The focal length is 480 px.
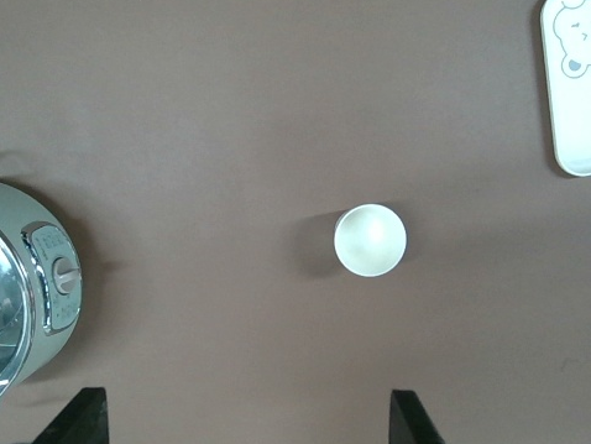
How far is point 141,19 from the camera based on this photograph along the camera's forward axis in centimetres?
56.0

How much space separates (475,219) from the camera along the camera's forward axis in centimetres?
60.0

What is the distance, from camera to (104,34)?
1.837ft

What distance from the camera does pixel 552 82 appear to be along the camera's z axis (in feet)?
1.910

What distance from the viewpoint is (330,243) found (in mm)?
596

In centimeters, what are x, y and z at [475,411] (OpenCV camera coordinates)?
(23.5, 24.8, 62.7)

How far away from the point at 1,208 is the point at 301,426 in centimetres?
44.2

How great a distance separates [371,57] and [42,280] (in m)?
0.441

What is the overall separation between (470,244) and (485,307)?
0.277 feet

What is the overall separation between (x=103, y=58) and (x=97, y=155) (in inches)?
4.49

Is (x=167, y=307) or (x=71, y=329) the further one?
(x=167, y=307)

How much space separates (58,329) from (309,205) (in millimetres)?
319

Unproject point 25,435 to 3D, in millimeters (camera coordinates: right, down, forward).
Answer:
(-358, 283, 610)

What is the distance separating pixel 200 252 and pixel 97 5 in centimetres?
31.6

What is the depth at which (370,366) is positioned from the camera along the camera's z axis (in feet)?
2.020

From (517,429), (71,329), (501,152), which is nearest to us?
(71,329)

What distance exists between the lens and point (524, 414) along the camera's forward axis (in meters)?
0.630

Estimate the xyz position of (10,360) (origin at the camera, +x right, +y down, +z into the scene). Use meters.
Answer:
(-0.297, 0.144, 0.481)

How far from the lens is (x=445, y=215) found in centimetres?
59.8

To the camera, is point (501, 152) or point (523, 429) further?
point (523, 429)

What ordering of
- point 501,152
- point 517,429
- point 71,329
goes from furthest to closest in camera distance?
point 517,429
point 501,152
point 71,329

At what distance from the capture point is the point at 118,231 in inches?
23.06

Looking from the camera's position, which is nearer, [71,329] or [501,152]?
[71,329]
